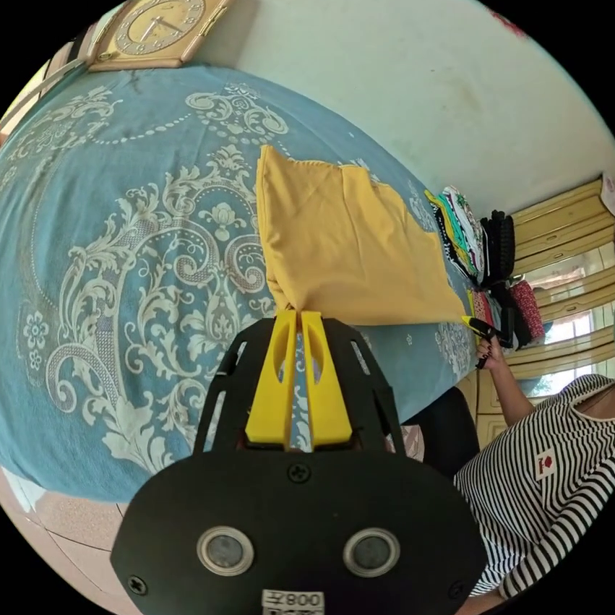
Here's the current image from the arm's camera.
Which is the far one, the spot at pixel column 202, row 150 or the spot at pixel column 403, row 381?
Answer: It's the spot at pixel column 403, row 381.
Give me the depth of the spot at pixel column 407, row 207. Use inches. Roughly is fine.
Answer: 30 inches, roughly.
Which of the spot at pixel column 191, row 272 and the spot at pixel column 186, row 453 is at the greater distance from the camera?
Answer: The spot at pixel column 191, row 272.
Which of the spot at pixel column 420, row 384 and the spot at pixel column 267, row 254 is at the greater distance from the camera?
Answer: The spot at pixel column 420, row 384, it's more distant.
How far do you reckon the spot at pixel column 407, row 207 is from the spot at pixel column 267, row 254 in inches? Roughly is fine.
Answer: Straight line: 30 inches.
